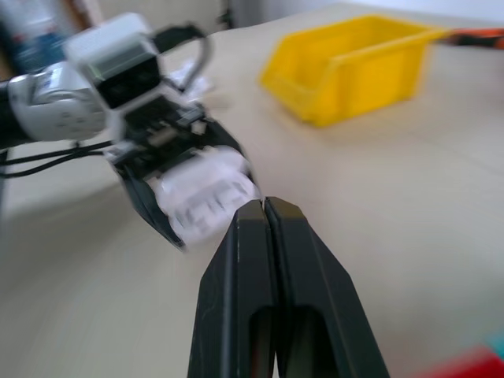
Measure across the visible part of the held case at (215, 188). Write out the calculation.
True size ≈ 5.4 cm
Opposite edges: (167, 217), (249, 168)
Size in pixels = √((249 - 167)² + (217 - 168)²) = 96 px
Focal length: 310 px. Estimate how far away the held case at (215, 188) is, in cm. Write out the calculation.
Depth = focal length × true size / size in pixels = 310 × 5.4 / 96 = 17.4 cm
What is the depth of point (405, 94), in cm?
37.7
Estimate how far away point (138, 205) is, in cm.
19.3
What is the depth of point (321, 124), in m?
0.348
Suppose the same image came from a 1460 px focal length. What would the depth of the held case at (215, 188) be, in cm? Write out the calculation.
Depth = focal length × true size / size in pixels = 1460 × 5.4 / 96 = 82.1 cm
